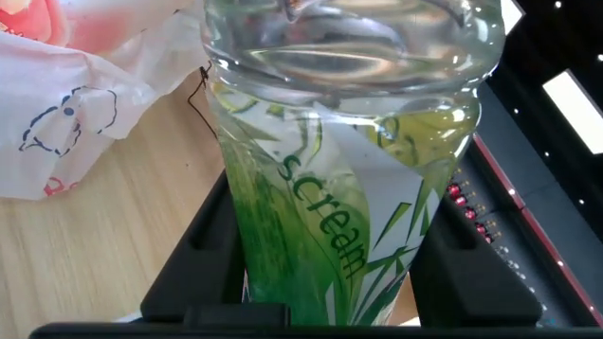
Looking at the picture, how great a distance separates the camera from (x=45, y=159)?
0.179m

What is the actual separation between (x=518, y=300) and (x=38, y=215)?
242 millimetres

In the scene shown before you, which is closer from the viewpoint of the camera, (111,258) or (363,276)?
(363,276)

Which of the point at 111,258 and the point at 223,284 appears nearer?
the point at 223,284

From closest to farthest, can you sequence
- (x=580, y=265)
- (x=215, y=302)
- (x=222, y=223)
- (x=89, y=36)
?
(x=215, y=302)
(x=222, y=223)
(x=89, y=36)
(x=580, y=265)

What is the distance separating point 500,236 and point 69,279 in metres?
2.142

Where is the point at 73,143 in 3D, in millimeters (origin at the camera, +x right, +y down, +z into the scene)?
(-144, -17, 195)

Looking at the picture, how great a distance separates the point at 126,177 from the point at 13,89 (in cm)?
12.5

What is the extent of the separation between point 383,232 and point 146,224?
0.804 feet

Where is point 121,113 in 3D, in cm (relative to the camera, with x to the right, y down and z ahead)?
(-12.6, -4.0, 21.6)

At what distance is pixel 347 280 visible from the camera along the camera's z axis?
0.079 meters

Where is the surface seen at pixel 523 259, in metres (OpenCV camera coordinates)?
(1.283, 0.523, 1.794)

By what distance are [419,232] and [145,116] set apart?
0.347 metres

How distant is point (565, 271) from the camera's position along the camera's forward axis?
1.697m

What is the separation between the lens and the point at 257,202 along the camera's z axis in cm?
7.5

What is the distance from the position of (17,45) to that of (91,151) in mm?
73

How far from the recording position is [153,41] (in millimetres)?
229

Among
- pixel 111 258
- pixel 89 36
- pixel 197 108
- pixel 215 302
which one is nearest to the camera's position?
pixel 215 302

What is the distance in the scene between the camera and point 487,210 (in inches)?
73.49

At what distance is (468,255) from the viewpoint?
0.075 metres

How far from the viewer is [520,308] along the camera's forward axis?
63mm

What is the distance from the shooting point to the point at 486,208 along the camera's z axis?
6.127ft

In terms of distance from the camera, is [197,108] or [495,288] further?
[197,108]
